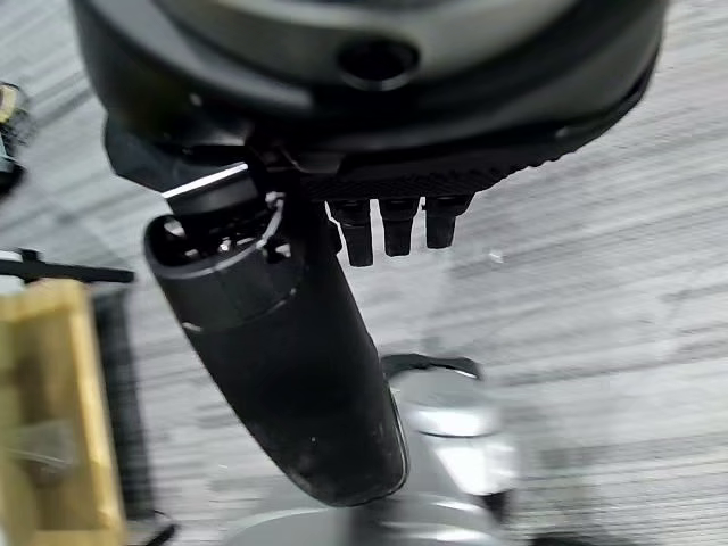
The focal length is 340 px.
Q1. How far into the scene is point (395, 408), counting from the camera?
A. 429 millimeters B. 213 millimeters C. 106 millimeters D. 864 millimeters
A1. C

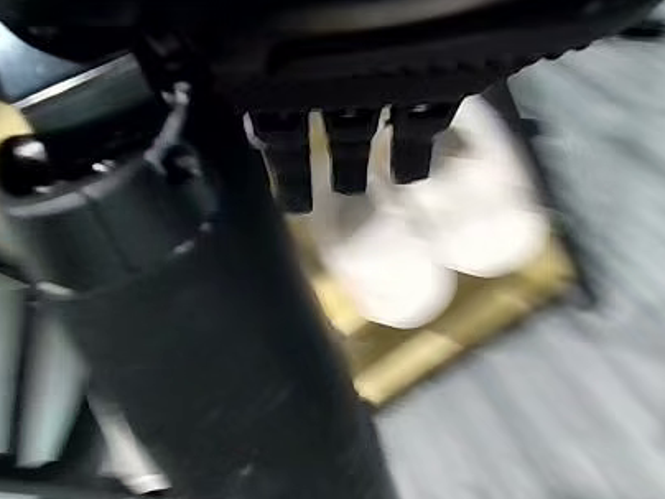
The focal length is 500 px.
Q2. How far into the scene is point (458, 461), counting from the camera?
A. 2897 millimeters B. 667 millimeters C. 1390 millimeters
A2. B

